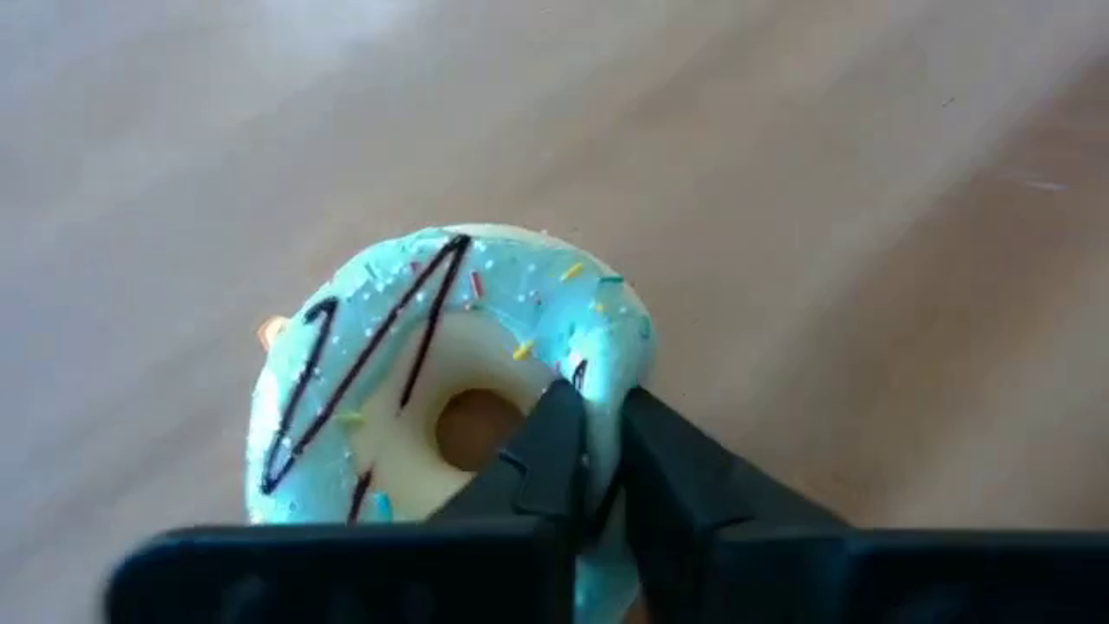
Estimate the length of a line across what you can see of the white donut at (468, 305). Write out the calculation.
Physical span ~ 7.2 cm
Edge pixels: (261, 377), (647, 368)
Span in the image = sqrt((647 - 261)**2 + (377 - 368)**2) = 386 px
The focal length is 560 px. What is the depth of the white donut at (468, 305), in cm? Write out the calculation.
Depth = focal length * physical span / span in the image = 560 * 7.2 / 386 = 10.4 cm
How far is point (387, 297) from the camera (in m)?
0.105
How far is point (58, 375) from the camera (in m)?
0.130
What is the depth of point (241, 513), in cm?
12.2
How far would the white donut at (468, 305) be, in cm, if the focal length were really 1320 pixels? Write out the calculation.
Depth = focal length * physical span / span in the image = 1320 * 7.2 / 386 = 24.6 cm
